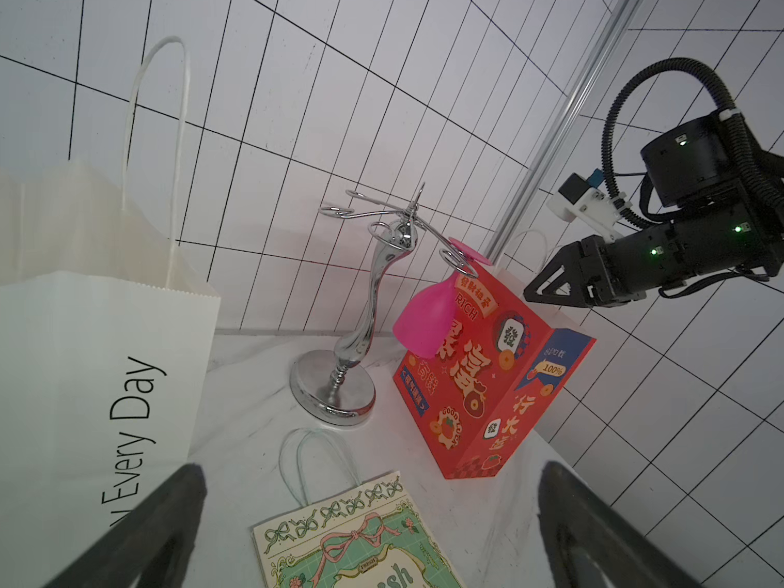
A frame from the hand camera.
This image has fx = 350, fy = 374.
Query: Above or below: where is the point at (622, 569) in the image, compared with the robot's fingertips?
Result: The point at (622, 569) appears below the robot's fingertips in the image.
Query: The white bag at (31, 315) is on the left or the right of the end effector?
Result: left
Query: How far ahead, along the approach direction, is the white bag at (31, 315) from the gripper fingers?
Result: 52 mm more.
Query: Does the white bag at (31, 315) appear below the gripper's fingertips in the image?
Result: No.
